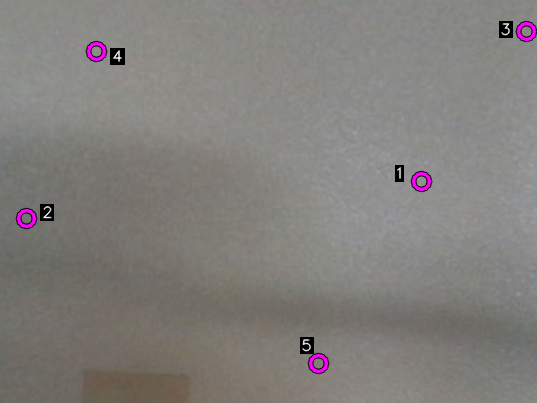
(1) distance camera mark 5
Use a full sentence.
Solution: The z-distance from the camera to mark 5 is 17.6 cm.
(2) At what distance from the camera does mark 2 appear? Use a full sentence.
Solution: Seen from the camera, mark 2 lies at a depth of 17.0 cm.
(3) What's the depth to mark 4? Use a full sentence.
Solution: In camera coordinates, mark 4 has a depth of 17.0 cm.
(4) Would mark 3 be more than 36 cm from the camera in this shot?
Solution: nope
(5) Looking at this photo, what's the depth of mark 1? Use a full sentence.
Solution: The distance between the lens and mark 1 is 17.6 cm.
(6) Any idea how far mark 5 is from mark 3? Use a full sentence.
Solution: The direct distance between mark 5 and mark 3 works out to 8.9 cm.
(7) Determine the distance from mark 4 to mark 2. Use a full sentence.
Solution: The 3D distance between mark 4 and mark 2 comes to 4.1 cm.
